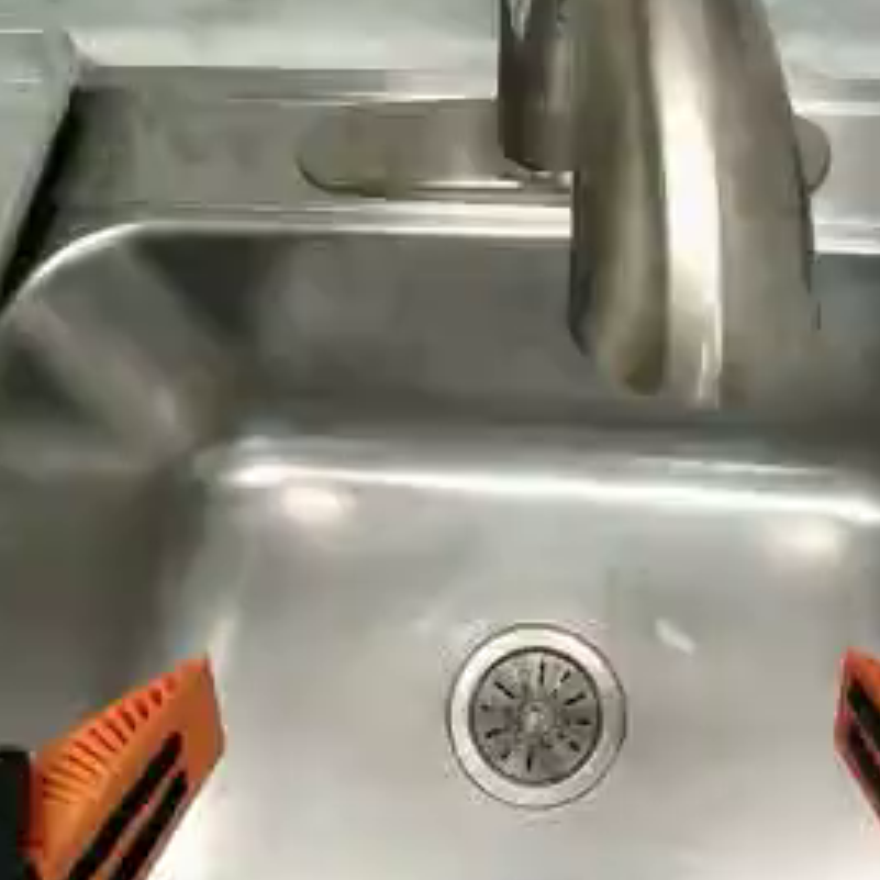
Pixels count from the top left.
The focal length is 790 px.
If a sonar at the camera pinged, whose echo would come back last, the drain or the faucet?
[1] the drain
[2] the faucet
[1]
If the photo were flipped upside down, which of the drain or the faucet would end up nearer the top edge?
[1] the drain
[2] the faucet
[1]
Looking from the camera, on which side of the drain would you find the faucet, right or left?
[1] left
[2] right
[2]
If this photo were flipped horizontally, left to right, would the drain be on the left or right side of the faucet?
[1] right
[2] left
[1]
